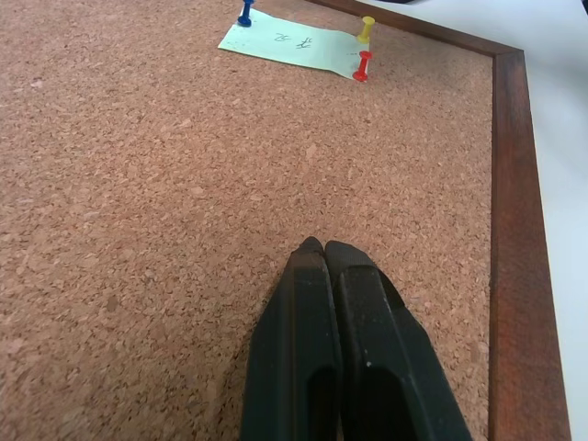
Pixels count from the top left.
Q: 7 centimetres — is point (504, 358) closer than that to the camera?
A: No
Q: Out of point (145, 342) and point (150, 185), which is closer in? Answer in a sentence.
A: From the camera's viewpoint, the closer of point (145, 342) and point (150, 185) is point (145, 342).
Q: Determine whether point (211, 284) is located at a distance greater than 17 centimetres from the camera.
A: No
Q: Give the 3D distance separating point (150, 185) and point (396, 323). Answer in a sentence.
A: A straight line from point (150, 185) to point (396, 323) would be 8.7 centimetres long.
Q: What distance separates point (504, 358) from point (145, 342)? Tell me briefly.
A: Straight-line distance, point (504, 358) to point (145, 342): 9.3 centimetres.
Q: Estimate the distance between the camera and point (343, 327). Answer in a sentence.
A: Measured from the camera, point (343, 327) is 6.5 centimetres away.
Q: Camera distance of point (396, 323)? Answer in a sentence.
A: Looking through the camera, point (396, 323) is about 6.8 centimetres away.
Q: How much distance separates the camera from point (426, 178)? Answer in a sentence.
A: Looking through the camera, point (426, 178) is about 13.9 centimetres away.
